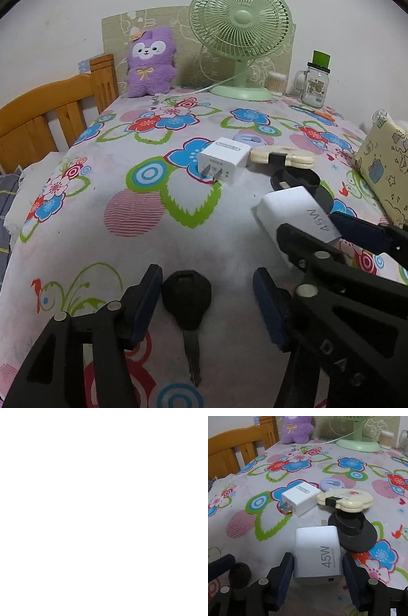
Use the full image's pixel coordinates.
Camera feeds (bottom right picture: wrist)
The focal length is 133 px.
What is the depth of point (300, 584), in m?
0.117
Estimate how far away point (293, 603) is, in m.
0.112
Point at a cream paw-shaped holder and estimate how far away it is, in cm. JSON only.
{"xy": [345, 501], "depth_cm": 15.9}
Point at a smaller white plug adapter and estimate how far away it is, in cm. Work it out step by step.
Location: (300, 498)
Opposite edges: (286, 508), (316, 487)
Size in pixels = sqrt((316 - 286)^2 + (508 - 487)^2) = 37 px
Real size: about 5.3 cm
Distance from the camera = focal length * real size / size in pixels = 133 * 5.3 / 37 = 19.1 cm
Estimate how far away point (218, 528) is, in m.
0.179
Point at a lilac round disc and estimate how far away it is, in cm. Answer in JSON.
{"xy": [332, 483], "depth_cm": 22.7}
